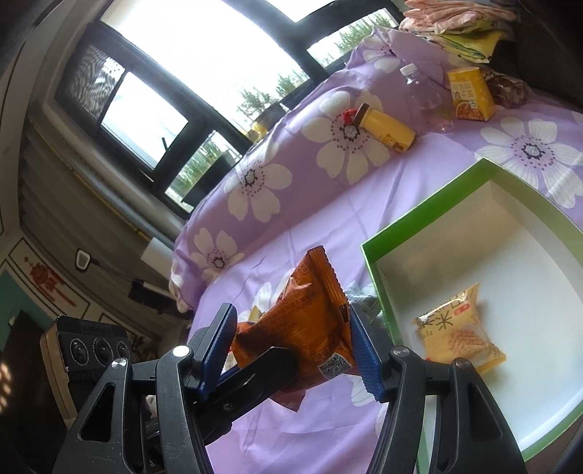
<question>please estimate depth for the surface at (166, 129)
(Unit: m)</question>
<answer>Roughly 1.096m from the viewpoint.</answer>
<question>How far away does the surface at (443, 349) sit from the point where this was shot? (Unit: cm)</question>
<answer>Close to 14.9cm.</answer>
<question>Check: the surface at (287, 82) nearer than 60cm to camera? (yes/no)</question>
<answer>No.</answer>
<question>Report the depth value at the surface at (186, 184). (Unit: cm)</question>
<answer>Roughly 136.0cm from the viewpoint.</answer>
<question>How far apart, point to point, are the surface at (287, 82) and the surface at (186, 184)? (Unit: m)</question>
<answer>I'd say 0.915m.</answer>
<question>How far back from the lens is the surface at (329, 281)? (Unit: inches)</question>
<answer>About 4.3in.</answer>
